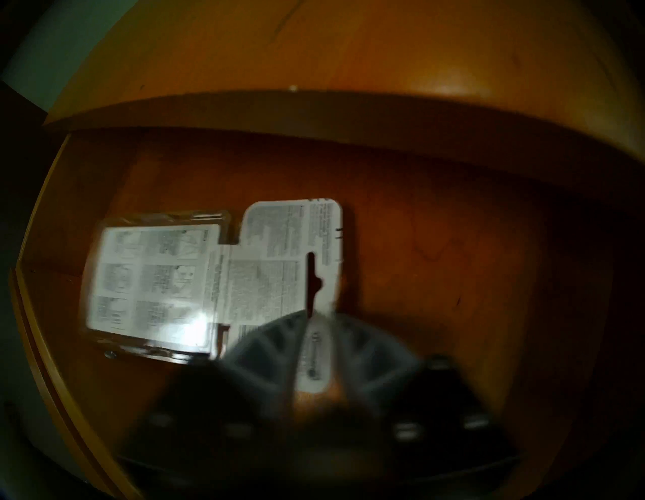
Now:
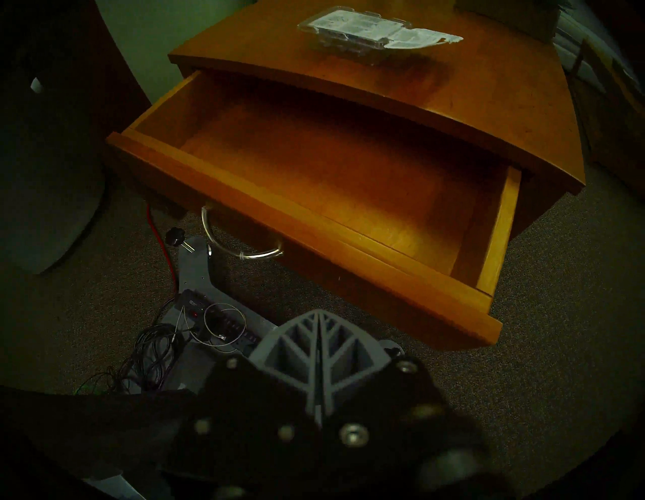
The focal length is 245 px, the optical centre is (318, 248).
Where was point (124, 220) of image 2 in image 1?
hidden
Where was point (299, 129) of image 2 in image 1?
[222, 173]
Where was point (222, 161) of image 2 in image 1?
hidden
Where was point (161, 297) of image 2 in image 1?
hidden
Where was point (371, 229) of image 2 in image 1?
hidden
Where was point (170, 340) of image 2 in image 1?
hidden
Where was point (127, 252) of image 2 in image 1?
hidden
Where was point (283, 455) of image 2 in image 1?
on the gripper
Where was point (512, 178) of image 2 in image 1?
out of view
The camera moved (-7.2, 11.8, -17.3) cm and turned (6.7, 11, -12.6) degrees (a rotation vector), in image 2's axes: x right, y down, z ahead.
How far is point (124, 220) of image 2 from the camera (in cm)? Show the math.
In image 1: hidden, so can't triangulate
Depth ≈ 95.7 cm
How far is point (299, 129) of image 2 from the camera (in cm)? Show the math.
In image 1: (222, 173)
Lens distortion: small
Corrected for the turn = (222, 173) rotated by (-6.7, -11, 12.6) degrees = (185, 173)
Shift in x = 185 − 299 = -114 px
Pixels from centre = 185 − 318 = -133 px
Depth = (focal length × move right − pixels from centre × move ahead) ÷ shift = (245 × (-7.2) − (-133) × (-17.3)) ÷ (-114) = (-1764 − 2300.9) ÷ (-114) = -4064.9 ÷ (-114) = 35.7 cm
